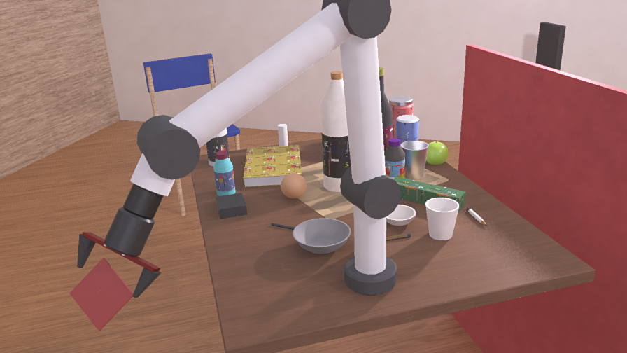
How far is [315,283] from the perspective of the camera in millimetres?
1083

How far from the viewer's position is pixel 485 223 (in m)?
1.257

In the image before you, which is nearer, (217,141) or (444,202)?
(444,202)

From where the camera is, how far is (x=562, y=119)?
1.477 m

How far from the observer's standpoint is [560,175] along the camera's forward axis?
152.1 centimetres

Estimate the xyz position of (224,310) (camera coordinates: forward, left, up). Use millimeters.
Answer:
(1016, 164, -248)

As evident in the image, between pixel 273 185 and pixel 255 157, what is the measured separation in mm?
158

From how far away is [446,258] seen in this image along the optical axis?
1146 mm

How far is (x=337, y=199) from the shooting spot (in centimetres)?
142.5

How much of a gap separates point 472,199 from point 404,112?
43.7 cm

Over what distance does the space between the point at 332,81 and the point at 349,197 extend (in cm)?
46.9

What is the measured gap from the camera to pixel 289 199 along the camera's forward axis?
144.0cm

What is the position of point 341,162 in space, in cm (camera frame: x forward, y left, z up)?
(143.2, -7.2, 3.7)

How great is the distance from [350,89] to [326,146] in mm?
534

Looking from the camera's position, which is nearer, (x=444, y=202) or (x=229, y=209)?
(x=444, y=202)

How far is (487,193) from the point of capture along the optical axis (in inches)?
55.79

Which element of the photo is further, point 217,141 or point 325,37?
point 217,141

